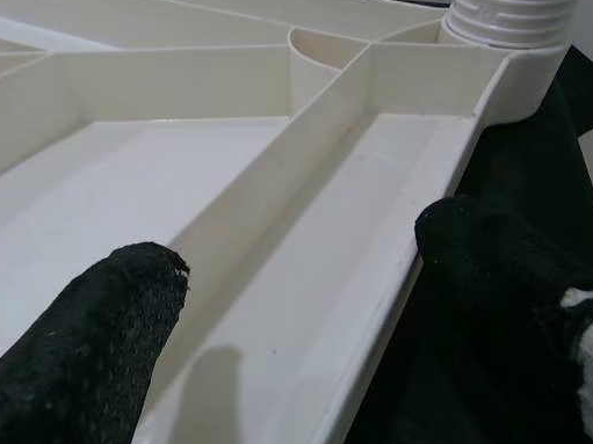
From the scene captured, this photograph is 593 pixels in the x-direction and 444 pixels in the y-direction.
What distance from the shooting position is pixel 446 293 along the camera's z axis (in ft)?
0.30

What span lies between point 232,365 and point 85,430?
0.06 meters

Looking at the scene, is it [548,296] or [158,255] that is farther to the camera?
[158,255]

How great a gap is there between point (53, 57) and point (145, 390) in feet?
0.59

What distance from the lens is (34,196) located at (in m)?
0.19

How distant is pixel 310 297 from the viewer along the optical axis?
14.0cm

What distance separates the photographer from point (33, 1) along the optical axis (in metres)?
0.31

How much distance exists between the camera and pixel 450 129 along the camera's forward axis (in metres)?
0.21

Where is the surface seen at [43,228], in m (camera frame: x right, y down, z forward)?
(-0.093, 0.003, 0.172)

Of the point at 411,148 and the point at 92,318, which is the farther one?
the point at 411,148

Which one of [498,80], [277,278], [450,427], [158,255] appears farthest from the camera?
[498,80]

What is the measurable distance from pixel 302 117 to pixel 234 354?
85 millimetres

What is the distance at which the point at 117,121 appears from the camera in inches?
9.01

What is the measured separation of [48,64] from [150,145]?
0.06 meters

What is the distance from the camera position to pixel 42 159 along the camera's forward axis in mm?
207

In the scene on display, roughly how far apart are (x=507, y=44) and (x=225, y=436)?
184 millimetres

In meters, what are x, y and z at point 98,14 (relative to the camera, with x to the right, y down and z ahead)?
(-0.122, -0.128, 0.285)

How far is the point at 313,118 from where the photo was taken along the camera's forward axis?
6.86 inches

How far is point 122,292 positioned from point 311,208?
99 mm

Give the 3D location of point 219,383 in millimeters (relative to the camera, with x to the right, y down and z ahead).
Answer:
(-19, 40, 117)

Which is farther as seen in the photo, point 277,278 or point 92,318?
point 277,278

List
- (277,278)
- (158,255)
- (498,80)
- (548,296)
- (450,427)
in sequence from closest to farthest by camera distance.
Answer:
(548,296)
(158,255)
(450,427)
(277,278)
(498,80)

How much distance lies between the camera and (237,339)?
129 mm
